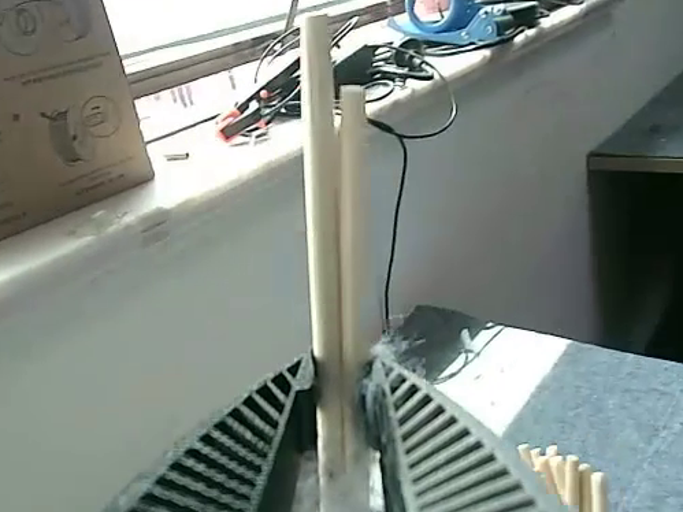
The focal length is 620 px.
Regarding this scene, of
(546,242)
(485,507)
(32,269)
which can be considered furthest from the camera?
(546,242)

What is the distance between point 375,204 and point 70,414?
0.36 meters

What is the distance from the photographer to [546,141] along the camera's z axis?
100.4 centimetres

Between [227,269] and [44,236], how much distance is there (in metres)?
0.14

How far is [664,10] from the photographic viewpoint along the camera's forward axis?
1.37m

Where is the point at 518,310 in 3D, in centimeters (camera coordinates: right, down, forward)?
(28.6, 8.7, 98.9)

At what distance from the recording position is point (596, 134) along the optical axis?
1.17 metres

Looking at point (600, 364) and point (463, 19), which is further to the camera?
point (463, 19)

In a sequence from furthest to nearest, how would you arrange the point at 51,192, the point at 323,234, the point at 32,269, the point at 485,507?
the point at 51,192 → the point at 32,269 → the point at 323,234 → the point at 485,507

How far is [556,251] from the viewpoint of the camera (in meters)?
1.09

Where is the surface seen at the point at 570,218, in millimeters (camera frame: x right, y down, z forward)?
(417, -69, 1120)

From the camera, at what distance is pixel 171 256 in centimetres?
47.3

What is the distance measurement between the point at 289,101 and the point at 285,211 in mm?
117

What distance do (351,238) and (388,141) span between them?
0.55 meters

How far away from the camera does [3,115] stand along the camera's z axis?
42.2cm

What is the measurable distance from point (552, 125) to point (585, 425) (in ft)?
2.06

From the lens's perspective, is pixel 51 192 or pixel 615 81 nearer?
pixel 51 192

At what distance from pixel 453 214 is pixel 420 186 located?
0.09m

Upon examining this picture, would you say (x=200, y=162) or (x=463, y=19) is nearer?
(x=200, y=162)

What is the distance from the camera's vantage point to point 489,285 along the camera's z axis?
899mm

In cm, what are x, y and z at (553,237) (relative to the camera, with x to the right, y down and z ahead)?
(37.0, -3.2, 106.9)

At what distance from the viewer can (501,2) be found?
103.6 cm

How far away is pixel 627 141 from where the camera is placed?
120.5 cm
